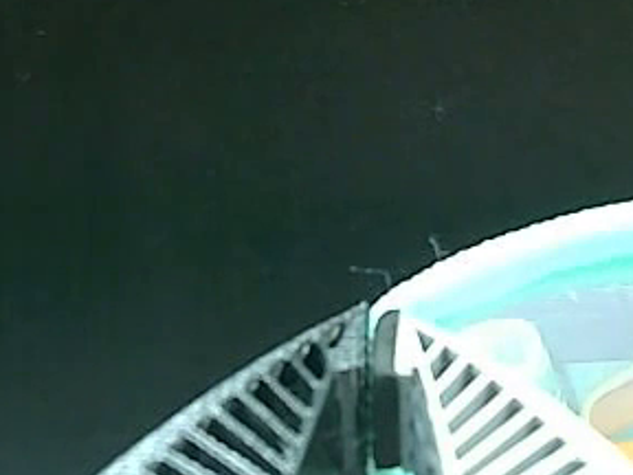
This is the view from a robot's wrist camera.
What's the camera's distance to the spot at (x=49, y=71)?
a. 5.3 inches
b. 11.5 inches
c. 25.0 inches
b
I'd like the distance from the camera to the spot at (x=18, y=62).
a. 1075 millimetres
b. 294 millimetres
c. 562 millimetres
b
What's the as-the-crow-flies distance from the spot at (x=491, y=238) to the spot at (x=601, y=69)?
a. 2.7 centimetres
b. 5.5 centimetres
b
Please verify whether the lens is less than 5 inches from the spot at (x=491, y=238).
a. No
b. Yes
a
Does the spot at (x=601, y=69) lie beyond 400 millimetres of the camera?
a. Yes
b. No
b
